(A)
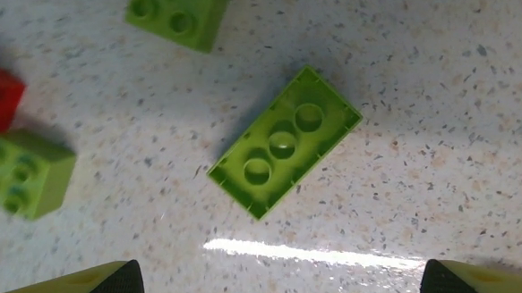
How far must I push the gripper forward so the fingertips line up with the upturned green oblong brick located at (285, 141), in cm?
roughly 6.8 cm
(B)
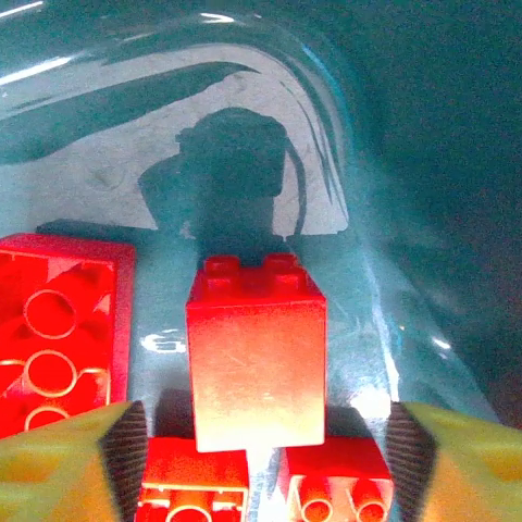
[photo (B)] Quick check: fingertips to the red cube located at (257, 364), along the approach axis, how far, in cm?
roughly 1.0 cm
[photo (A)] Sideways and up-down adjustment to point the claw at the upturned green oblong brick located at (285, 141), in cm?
0.2 cm right; 0.9 cm up
